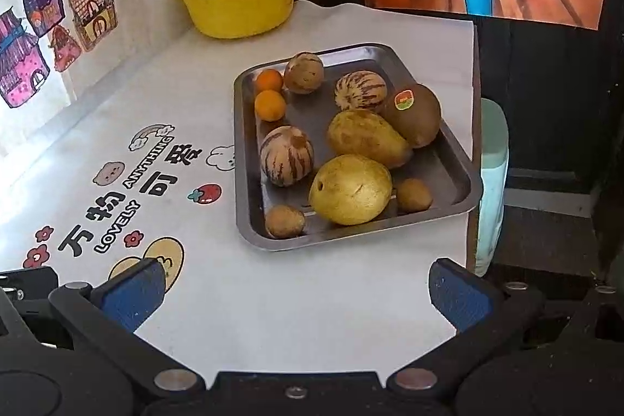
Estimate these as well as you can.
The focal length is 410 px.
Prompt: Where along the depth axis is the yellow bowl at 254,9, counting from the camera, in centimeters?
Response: Roughly 57.5 centimeters from the viewpoint.

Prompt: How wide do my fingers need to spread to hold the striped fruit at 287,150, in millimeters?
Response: It measures about 48 millimeters.

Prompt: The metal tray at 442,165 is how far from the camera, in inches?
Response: I'd estimate 14.0 inches.

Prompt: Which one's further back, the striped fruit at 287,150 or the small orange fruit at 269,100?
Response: Farther: the small orange fruit

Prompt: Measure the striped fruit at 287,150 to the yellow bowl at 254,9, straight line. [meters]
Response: ~0.323 meters

